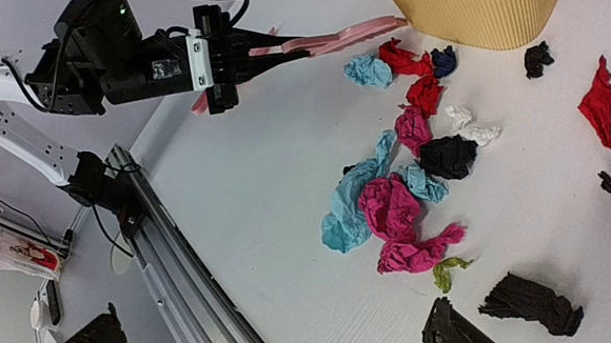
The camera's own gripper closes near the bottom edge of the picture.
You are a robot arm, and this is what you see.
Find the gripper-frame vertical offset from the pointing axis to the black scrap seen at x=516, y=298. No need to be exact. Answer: Move 111 mm down.
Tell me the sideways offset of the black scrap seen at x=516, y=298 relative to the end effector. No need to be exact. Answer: Something like 188 mm to the right.
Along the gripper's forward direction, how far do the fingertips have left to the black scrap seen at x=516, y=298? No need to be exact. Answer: Approximately 87 mm.
